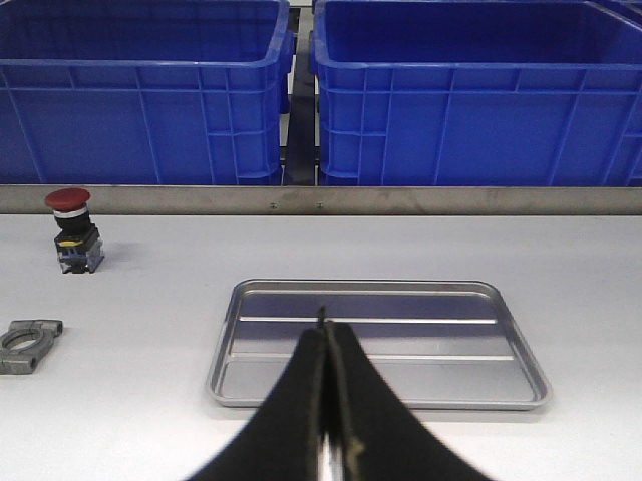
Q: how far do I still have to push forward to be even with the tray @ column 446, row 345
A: About 0.228 m.
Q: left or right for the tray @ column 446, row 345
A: Right, I think.
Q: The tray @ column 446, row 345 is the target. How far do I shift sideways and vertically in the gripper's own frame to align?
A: You'd move 0.098 m right and 0.148 m down.
